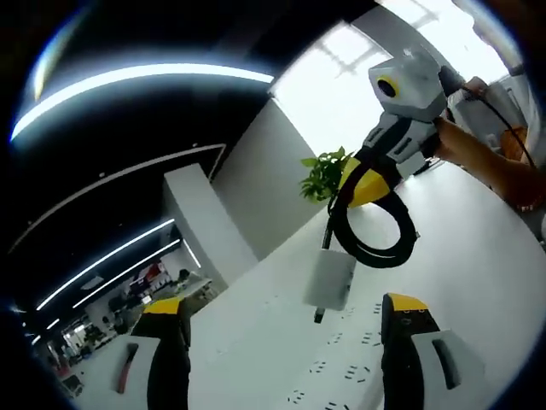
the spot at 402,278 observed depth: 233 millimeters
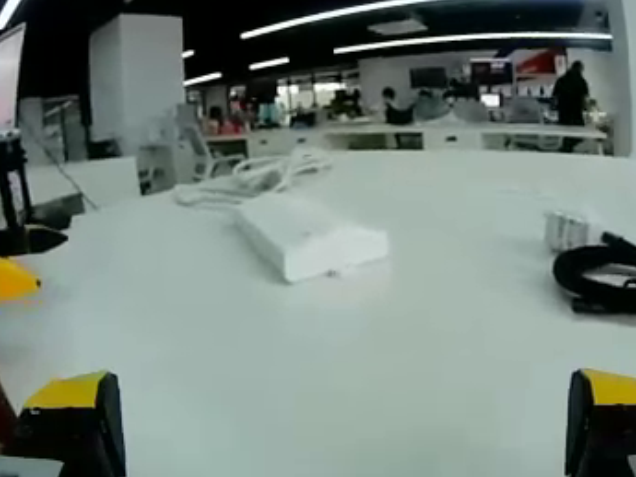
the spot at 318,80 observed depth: 5211 millimeters
